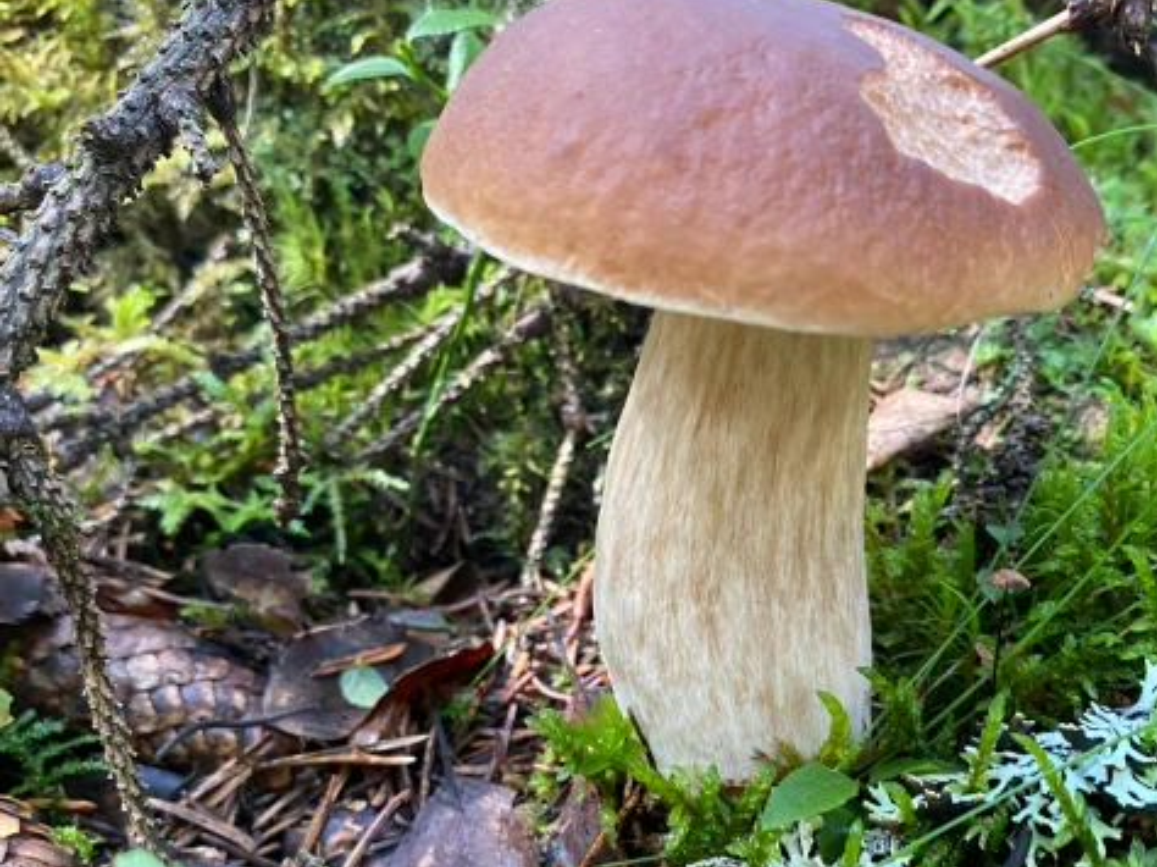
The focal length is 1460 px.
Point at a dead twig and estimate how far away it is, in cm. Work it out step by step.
Pixel: (269, 304)
Edges: (225, 79), (294, 514)
Span in pixels = sqrt((294 - 225)**2 + (514 - 79)**2) = 440 px
True span ~ 7.5 cm
Distance from the camera = focal length * true span / span in pixels = 1460 * 7.5 / 440 = 24.9 cm
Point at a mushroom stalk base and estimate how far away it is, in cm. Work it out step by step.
Pixel: (738, 540)
Edges: (723, 775), (748, 326)
Span in pixels = sqrt((748 - 723)**2 + (775 - 326)**2) = 450 px
True span ~ 7.3 cm
Distance from the camera = focal length * true span / span in pixels = 1460 * 7.3 / 450 = 23.7 cm
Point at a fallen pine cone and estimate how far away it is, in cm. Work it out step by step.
Pixel: (150, 685)
Edges: (23, 648), (267, 731)
Span in pixels = sqrt((267 - 23)**2 + (731 - 648)**2) = 258 px
True span ~ 4.9 cm
Distance from the camera = focal length * true span / span in pixels = 1460 * 4.9 / 258 = 27.7 cm
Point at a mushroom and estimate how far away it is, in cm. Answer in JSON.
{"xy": [753, 306], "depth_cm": 18.5}
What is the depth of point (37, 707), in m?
0.266
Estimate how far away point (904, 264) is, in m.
0.186
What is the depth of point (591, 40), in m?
0.197
